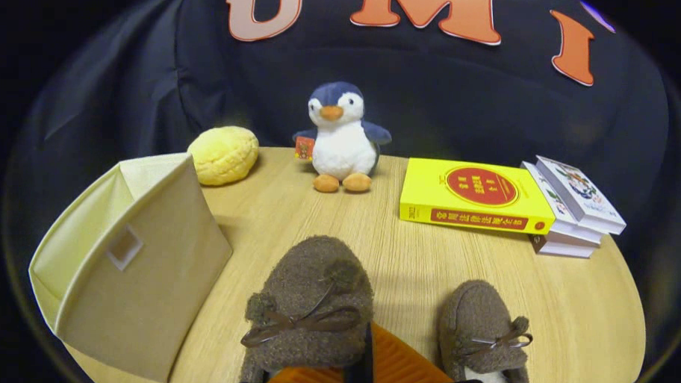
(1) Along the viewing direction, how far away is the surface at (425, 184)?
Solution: The surface at (425, 184) sits about 0.402 meters away.
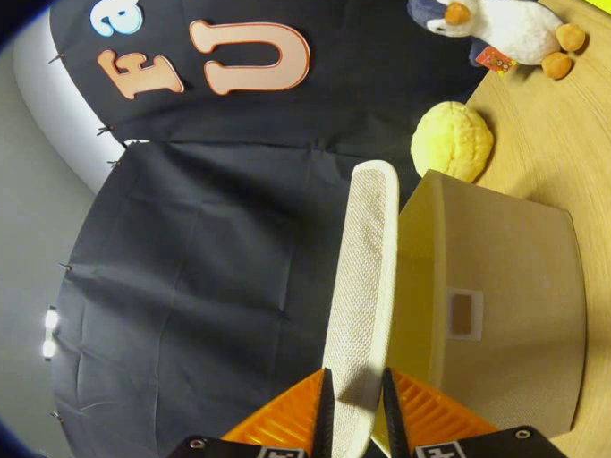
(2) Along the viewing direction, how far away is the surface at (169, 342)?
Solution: The surface at (169, 342) sits about 0.781 meters away.
